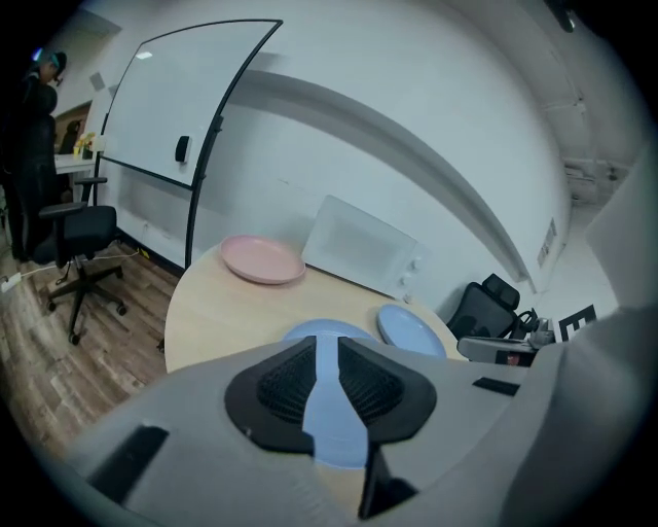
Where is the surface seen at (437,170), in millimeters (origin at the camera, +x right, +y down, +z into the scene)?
(670, -553, 756)

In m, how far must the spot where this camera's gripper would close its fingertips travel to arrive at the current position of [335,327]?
0.210

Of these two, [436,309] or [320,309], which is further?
[436,309]

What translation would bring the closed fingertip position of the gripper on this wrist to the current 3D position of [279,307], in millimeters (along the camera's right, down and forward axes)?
(-114, 48, 207)

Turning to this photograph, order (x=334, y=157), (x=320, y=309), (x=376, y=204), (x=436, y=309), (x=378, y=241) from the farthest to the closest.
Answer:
1. (x=436, y=309)
2. (x=376, y=204)
3. (x=334, y=157)
4. (x=378, y=241)
5. (x=320, y=309)

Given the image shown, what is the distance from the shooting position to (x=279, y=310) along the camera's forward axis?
12.15 inches

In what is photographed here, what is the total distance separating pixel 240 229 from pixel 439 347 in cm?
111.3

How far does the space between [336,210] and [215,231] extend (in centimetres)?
85.8

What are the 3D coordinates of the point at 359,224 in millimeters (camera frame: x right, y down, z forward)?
(99, -113, 482)

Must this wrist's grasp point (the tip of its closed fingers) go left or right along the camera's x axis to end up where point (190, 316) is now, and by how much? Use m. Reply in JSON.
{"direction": "left", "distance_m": 0.233}

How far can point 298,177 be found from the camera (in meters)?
0.785

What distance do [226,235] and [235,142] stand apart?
1.856ft

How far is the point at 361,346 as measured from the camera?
8.9 centimetres

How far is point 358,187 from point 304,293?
2.251ft

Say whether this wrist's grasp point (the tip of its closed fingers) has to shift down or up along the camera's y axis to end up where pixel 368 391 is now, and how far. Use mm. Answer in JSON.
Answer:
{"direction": "down", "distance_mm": 19}

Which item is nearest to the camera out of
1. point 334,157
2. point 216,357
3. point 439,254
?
point 216,357

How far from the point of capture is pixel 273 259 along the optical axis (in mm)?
471

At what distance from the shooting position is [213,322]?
21.2 centimetres

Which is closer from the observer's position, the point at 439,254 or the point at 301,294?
the point at 301,294

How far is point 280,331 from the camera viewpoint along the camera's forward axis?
10.36 inches

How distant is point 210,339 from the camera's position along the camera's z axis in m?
0.186

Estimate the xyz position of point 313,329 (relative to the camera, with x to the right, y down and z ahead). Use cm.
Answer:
(-2.9, 13.1, 27.5)

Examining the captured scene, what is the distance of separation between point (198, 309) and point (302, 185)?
0.774m

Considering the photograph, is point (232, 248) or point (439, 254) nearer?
point (232, 248)

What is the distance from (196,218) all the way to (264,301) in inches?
38.08

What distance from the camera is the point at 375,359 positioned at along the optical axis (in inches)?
2.80

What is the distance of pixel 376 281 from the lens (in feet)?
1.852
